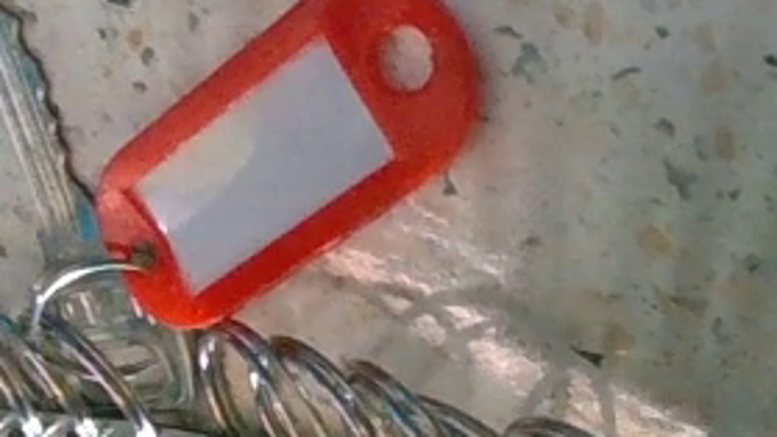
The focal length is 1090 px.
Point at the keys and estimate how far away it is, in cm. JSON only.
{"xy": [23, 112], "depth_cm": 13.1}
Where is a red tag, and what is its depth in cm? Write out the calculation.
Position in the image: (291, 143)
Opposite edges: (227, 58), (349, 234)
Size in the image = √((349 - 227)² + (234 - 58)²) = 214 px
Physical size ≈ 2.2 cm
Depth = focal length · physical size / size in the image = 1090 · 2.2 / 214 = 11.2 cm
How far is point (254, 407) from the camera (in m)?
0.124
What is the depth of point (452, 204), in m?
0.108
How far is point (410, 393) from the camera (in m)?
0.115
